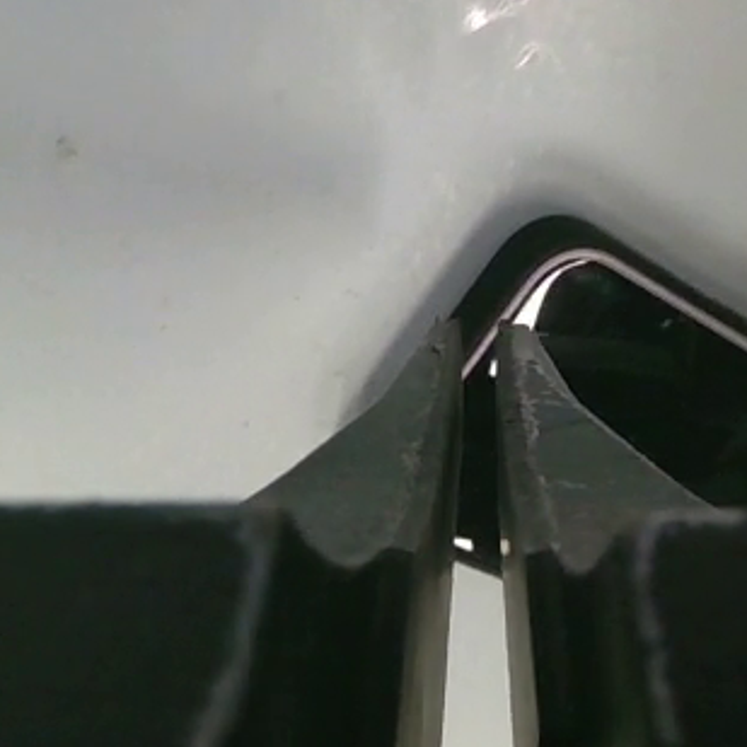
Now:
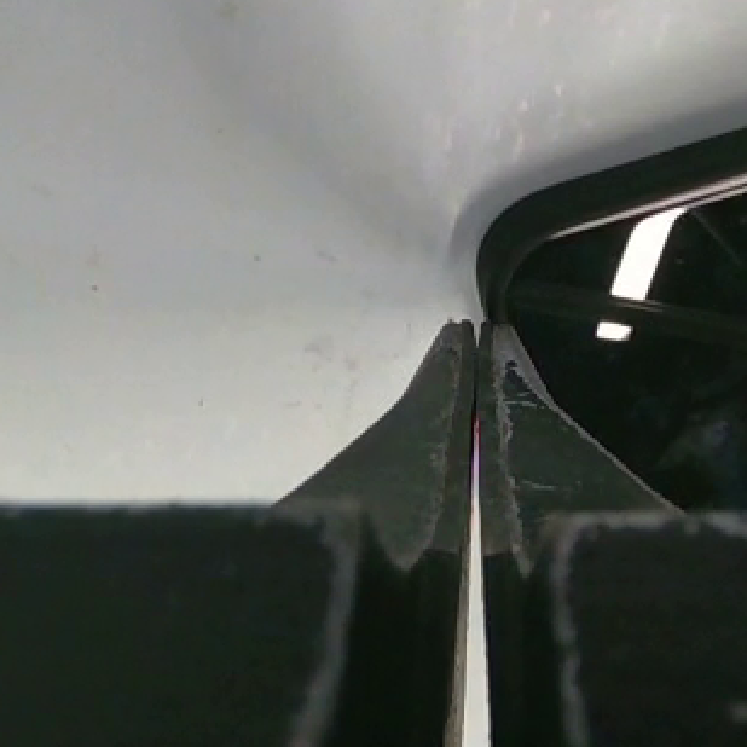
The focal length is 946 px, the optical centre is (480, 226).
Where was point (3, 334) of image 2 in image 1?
[87, 368]
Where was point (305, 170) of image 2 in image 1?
[339, 220]
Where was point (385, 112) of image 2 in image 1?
[403, 170]
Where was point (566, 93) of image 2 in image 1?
[546, 150]
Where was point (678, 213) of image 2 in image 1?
moved
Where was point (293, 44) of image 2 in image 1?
[332, 118]
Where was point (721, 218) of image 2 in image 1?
moved
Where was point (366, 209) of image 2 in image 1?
[387, 250]
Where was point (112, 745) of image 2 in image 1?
on the gripper
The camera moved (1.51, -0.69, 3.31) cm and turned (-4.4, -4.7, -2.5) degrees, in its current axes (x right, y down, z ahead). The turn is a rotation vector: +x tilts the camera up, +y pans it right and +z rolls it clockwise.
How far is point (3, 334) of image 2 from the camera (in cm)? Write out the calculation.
Same point in image 1: (87, 368)
Lens distortion: small
Without the rotation = (87, 368) rotated by (4.4, 4.7, 2.5) degrees = (174, 276)
Shift in x = 174 - 3 = 171 px
Pixels from centre = 174 - 480 = -306 px
Depth = (focal length * move right - pixels from centre * move ahead) / shift = (946 * 1.51 - (-306) * 3.31) / 171 = (1428.46 - (-1012.86)) / 171 = 2441.32 / 171 = 14.3 cm
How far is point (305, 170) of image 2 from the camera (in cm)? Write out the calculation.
Same point in image 1: (339, 220)
Lens distortion: small
Without the rotation = (339, 220) rotated by (4.4, 4.7, 2.5) degrees = (419, 143)
Shift in x = 419 - 305 = 114 px
Pixels from centre = 419 - 480 = -61 px
Depth = (focal length * move right - pixels from centre * move ahead) / shift = (946 * 1.51 - (-61) * 3.31) / 114 = (1428.46 - (-201.91)) / 114 = 1630.37 / 114 = 14.3 cm
